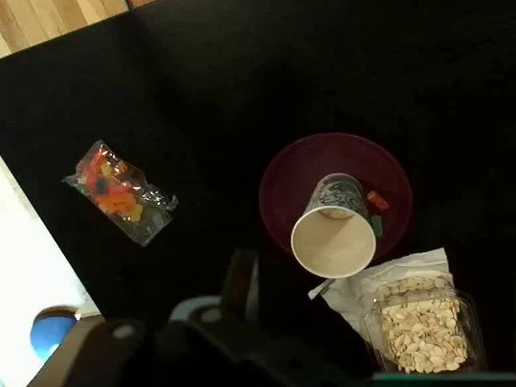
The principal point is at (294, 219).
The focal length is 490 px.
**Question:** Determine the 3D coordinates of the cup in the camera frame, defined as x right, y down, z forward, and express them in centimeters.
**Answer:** 5.1, 1.5, 59.1

